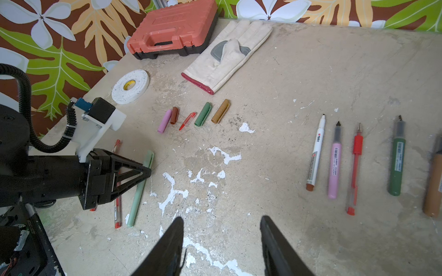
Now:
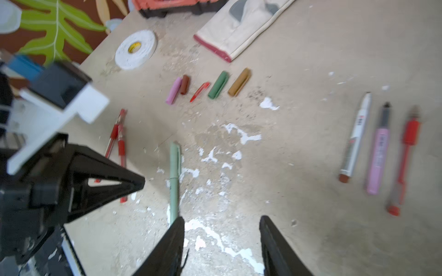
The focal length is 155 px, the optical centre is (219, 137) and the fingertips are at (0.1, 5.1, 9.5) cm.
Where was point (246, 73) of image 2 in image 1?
[226, 103]
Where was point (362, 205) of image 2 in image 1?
[325, 209]
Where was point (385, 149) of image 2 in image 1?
[339, 160]
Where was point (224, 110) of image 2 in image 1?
[209, 135]
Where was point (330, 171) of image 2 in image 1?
[298, 181]
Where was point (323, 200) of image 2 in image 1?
[294, 208]
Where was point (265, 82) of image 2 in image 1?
[242, 110]
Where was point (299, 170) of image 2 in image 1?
[274, 183]
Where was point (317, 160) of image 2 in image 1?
[288, 173]
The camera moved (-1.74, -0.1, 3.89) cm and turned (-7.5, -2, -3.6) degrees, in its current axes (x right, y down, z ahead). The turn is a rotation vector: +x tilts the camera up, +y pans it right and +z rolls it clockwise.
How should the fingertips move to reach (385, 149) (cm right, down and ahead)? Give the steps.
Same point in image 1: (339, 160)
Lens distortion: small
Without the rotation = (339, 160) rotated by (7.5, 2, 3.6) degrees = (345, 148)
Shift in x = 345 - 385 = -40 px
Pixels from centre = 345 - 219 = 126 px
Depth = (focal length × move right - pixels from centre × move ahead) / shift = (155 × (-1.74) - 126 × 3.89) / (-40) = (-269.7 - 490.14) / (-40) = -759.84 / (-40) = 19.0 cm
Right of the camera = (x - centre x) × depth / focal length = (385 - 219) × 19.0 / 155 = 20.3 cm
Down from the camera = (y - centre y) × depth / focal length = (149 - 137) × 19.0 / 155 = 1.5 cm
From the fingertips = (right, down, depth) - fingertips = (20.3, 1.5, 19.0) - (0.1, 5.1, 9.5) = (20.2, -3.6, 9.5) cm
If I closed now, would that point be between the fingertips? no
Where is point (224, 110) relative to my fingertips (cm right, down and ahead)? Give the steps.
Same point in image 1: (209, 135)
Lens distortion: small
Without the rotation = (209, 135) rotated by (7.5, 2, 3.6) degrees = (215, 114)
Shift in x = 215 - 224 = -9 px, too small to triangulate
Depth ≈ 28.1 cm
Right of the camera ≈ 0.8 cm
Down from the camera ≈ -4.6 cm
From the fingertips = (right, down, depth) - fingertips = (0.8, -4.6, 28.1) - (0.1, 5.1, 9.5) = (0.7, -9.7, 18.6) cm
If I closed now, would that point be between the fingertips? no
